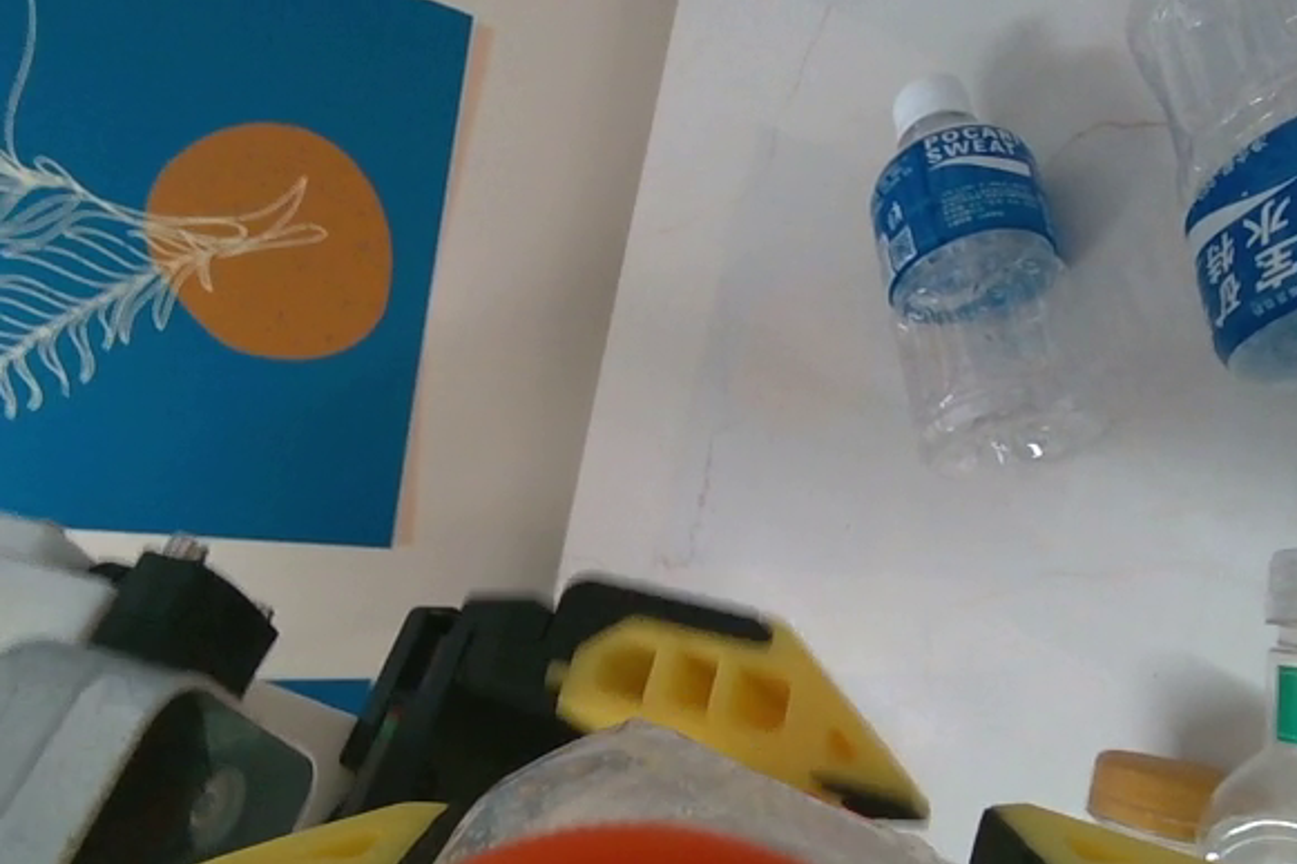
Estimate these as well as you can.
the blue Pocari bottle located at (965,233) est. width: 2.4 inches.
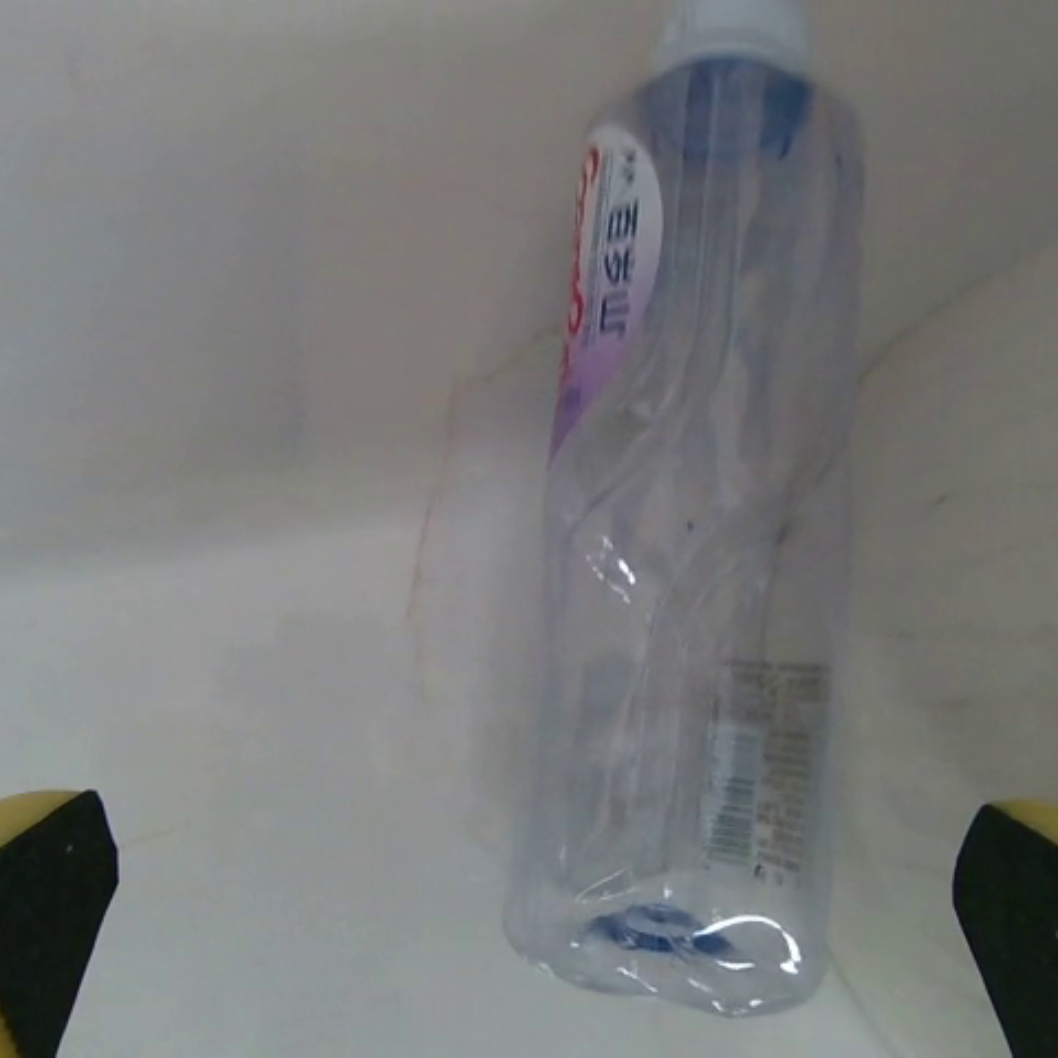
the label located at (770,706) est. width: 0.9 inches.
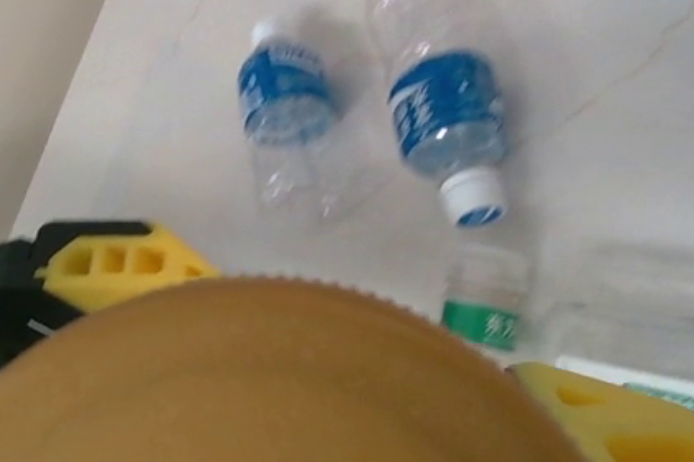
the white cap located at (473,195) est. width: 1.3 inches.
